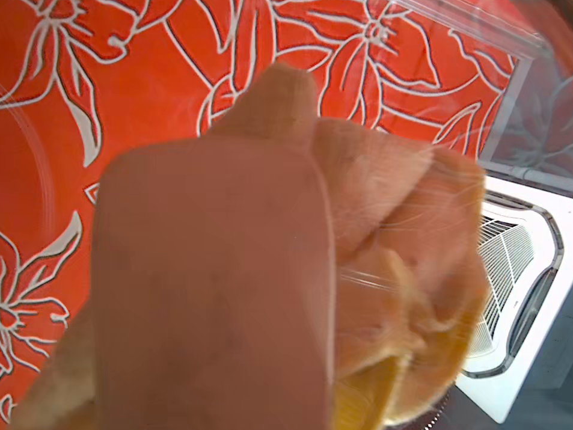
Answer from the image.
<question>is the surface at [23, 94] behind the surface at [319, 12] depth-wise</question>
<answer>No.</answer>
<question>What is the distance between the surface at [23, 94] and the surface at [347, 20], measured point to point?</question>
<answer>Just about 53.2 centimetres.</answer>
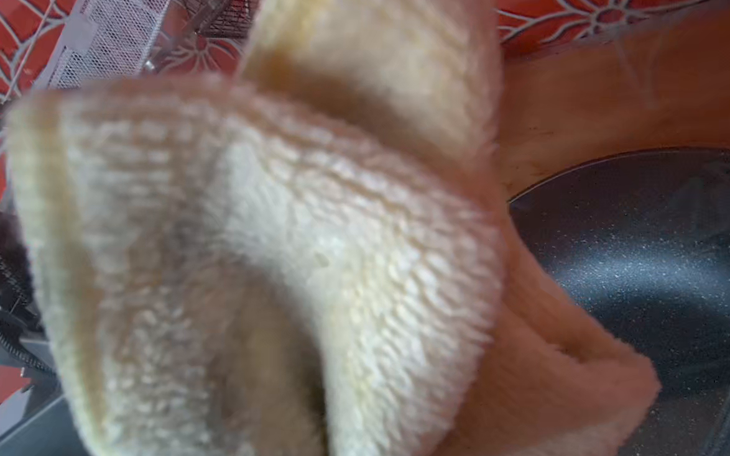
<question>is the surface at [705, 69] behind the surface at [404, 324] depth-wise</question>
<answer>Yes.</answer>
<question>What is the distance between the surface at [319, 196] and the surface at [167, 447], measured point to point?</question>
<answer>Just about 4.8 centimetres.</answer>
